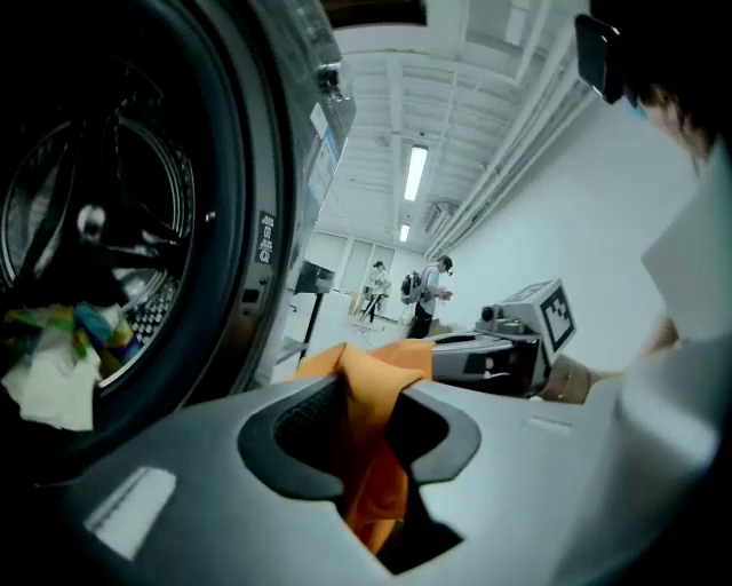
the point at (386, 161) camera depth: 2.47 metres.
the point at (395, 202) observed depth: 3.35 metres.
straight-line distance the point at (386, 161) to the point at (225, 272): 3.19 metres.
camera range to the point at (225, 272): 0.14 metres.
